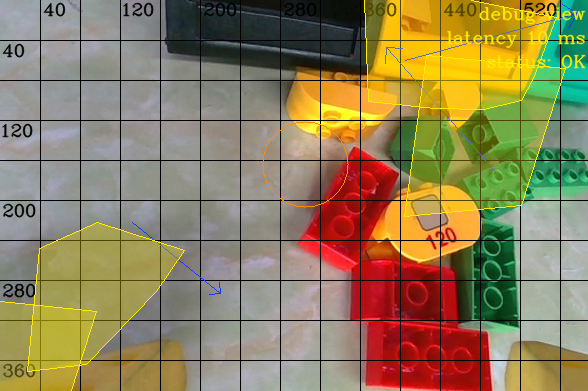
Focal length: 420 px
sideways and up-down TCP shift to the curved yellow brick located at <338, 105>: Left by 0.5 centimetres; up by 0.5 centimetres.
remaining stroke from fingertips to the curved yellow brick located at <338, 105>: 17.0 centimetres.
